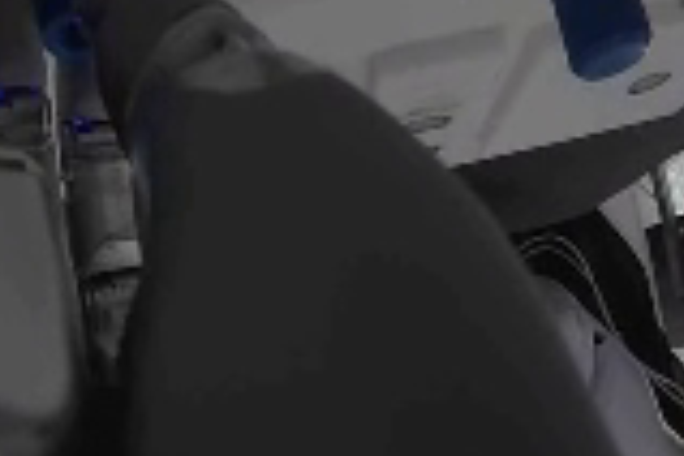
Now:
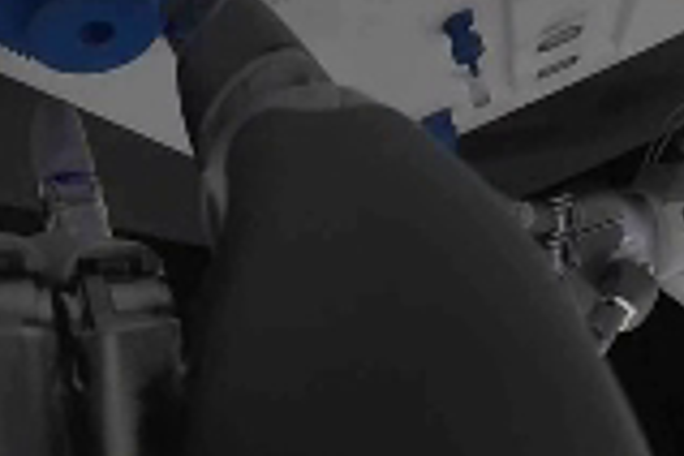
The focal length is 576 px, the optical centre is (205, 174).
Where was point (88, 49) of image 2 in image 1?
out of view
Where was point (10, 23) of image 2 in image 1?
out of view
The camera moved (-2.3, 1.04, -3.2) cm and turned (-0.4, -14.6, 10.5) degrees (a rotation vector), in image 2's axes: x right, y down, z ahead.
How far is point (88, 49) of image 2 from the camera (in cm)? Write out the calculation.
Same point in image 1: out of view, so can't triangulate
Estimated depth: about 14.8 cm
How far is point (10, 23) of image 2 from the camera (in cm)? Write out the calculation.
Same point in image 1: out of view, so can't triangulate
Estimated depth: about 14.0 cm
